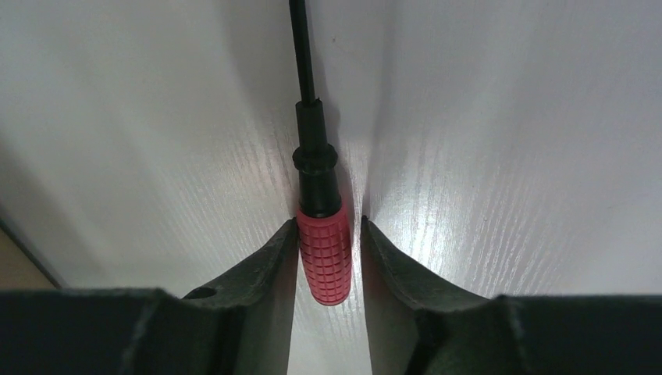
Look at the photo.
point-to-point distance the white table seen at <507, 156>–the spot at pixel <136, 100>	14 cm
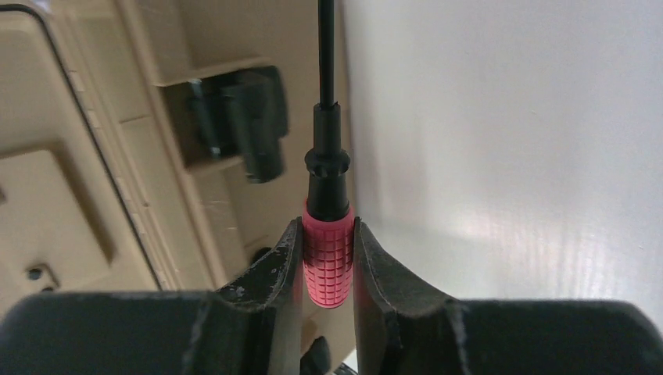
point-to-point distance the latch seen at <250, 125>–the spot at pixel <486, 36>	16 cm
